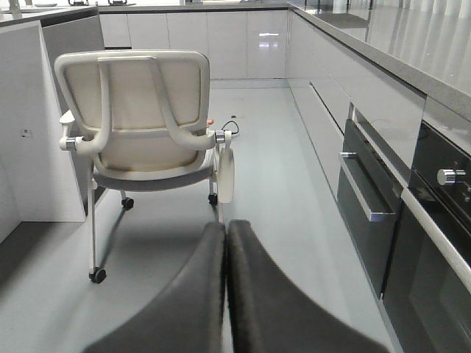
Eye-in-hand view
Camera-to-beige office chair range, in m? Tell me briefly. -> I'd say 1.079 m.
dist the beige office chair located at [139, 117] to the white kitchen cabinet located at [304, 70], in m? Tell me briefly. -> roughly 1.810 m
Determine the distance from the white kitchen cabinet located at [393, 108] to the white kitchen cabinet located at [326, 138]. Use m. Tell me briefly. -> 0.981 m
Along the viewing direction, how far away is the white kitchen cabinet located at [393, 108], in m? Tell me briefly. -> Somewhere near 0.958 m.
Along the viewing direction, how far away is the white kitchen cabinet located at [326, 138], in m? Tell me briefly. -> It's about 1.935 m away.
